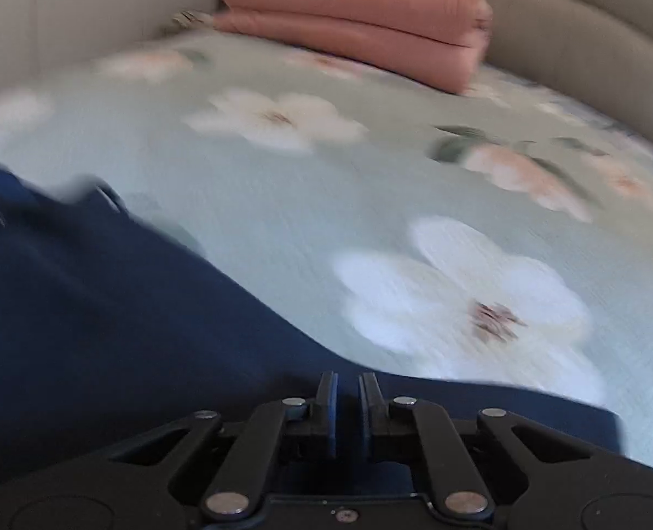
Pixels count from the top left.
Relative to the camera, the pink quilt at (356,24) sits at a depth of 721 mm.
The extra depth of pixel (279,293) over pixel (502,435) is 163 mm.
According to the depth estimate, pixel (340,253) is 275 mm from the camera.
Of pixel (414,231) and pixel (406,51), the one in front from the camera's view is pixel (414,231).
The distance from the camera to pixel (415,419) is 85 mm.
